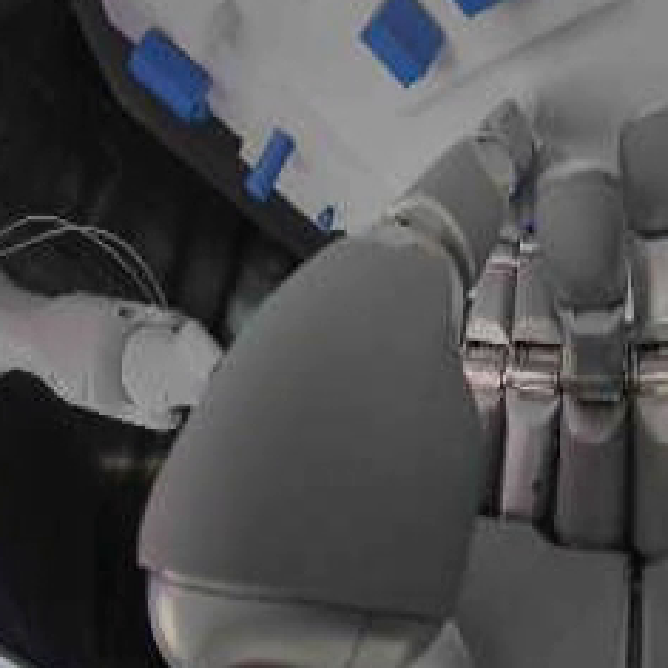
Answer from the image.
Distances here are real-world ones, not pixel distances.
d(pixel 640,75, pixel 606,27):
0.6 in
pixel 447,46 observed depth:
4.1 in
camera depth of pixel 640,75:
2.8 in
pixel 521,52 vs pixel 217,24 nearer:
pixel 521,52
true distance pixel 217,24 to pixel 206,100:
5.1 in
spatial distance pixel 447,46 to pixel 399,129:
2.8 in
